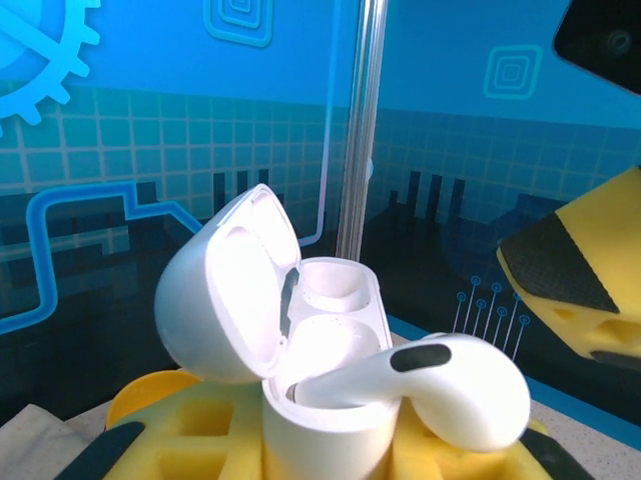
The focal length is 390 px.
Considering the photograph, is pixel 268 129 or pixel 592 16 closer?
pixel 592 16

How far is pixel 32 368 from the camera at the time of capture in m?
0.452

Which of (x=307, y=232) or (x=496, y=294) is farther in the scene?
(x=307, y=232)

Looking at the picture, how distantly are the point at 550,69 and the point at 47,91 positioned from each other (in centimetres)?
64.0

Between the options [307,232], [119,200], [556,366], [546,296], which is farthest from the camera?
[307,232]

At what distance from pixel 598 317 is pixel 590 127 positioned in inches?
22.73

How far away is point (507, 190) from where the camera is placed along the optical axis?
2.053ft

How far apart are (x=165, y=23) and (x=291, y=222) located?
36.9 centimetres

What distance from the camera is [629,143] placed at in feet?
1.687

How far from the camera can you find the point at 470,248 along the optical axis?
0.685 meters

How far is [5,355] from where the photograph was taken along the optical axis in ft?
1.404

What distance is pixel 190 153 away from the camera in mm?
534

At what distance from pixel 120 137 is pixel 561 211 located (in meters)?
0.483

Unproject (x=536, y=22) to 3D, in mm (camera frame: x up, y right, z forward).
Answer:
(314, 312, 558)

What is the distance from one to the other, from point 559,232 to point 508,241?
0.014 m

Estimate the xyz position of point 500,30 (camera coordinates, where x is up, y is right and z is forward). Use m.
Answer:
(0.320, 0.275, 0.590)

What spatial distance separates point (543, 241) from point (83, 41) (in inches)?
19.14

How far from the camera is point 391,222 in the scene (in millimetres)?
782

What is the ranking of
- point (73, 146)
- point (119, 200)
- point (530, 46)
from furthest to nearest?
1. point (530, 46)
2. point (119, 200)
3. point (73, 146)

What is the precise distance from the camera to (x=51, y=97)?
0.401 metres

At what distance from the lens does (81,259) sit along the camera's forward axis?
1.518 feet

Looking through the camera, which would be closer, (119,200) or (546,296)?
(546,296)

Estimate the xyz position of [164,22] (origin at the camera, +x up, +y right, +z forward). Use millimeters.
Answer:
(261, -187, 464)
